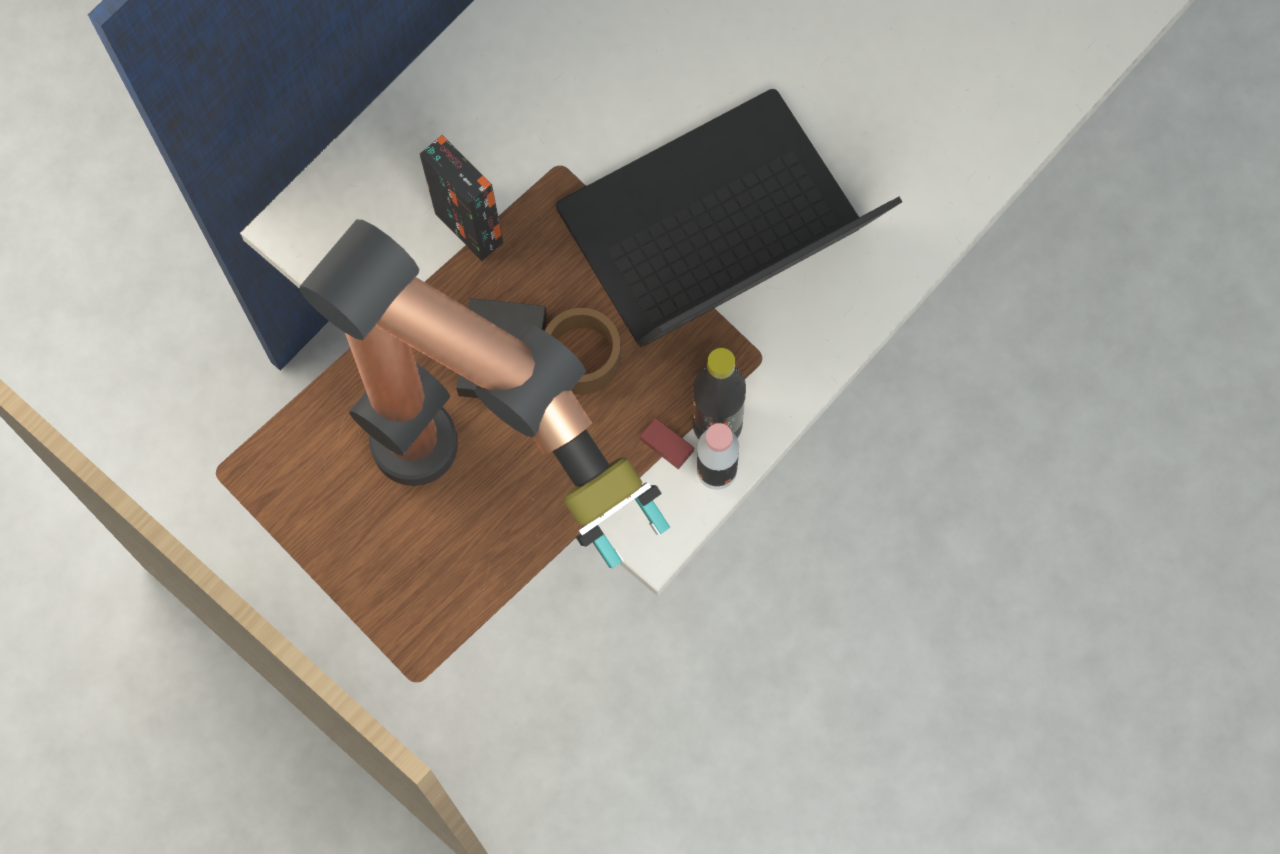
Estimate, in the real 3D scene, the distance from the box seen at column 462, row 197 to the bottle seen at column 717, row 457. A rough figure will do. 0.4 m
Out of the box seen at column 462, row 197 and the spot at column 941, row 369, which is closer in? the box seen at column 462, row 197
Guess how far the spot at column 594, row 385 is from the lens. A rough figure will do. 2.7 m
